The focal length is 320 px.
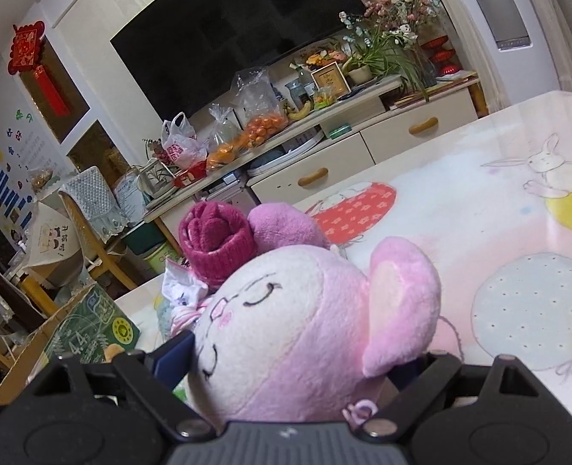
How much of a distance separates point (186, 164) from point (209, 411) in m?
1.36

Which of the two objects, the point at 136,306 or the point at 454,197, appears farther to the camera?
the point at 136,306

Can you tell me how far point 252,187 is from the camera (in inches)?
51.75

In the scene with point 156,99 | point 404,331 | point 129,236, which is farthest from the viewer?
point 129,236

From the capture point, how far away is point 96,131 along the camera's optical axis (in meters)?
1.50

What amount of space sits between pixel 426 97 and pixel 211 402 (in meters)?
1.26

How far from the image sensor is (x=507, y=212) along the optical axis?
0.697 feet

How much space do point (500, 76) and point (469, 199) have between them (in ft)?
3.53

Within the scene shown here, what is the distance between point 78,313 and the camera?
294mm

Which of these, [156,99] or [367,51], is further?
[156,99]

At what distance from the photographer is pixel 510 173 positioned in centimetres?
25.0

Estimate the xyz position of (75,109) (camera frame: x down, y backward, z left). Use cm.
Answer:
(-73.9, -142.7, 121.4)

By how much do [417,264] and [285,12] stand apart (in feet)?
4.77

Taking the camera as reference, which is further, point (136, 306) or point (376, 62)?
point (376, 62)

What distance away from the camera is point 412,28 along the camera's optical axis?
1.04 metres

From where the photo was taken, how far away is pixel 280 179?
50.44 inches

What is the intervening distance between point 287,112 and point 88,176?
1.08 m

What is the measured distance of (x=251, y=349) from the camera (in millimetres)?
85

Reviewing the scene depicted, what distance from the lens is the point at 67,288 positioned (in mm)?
1425

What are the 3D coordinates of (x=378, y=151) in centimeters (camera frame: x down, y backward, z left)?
(-32.5, -118.6, -36.4)

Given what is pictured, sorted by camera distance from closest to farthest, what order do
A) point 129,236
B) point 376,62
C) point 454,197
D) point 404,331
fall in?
point 404,331
point 454,197
point 376,62
point 129,236

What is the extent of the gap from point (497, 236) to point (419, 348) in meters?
0.18

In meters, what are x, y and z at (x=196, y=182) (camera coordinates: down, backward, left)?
(-0.224, -1.332, 0.389)
